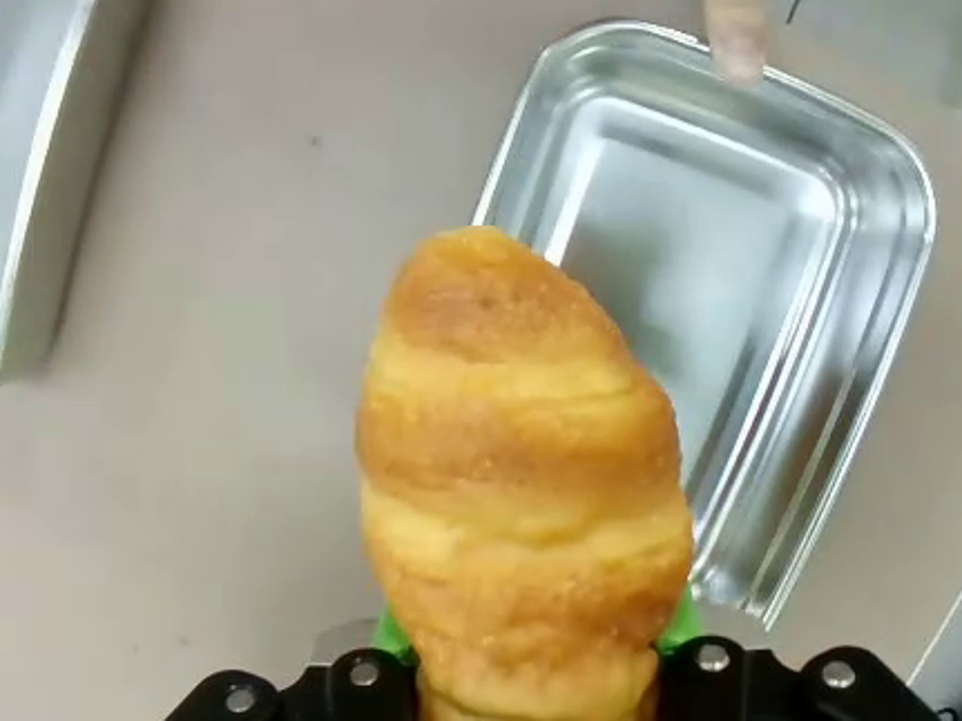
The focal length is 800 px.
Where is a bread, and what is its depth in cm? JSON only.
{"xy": [527, 527], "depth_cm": 10.0}
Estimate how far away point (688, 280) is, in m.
0.270
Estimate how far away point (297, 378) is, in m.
0.282
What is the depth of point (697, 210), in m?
0.265
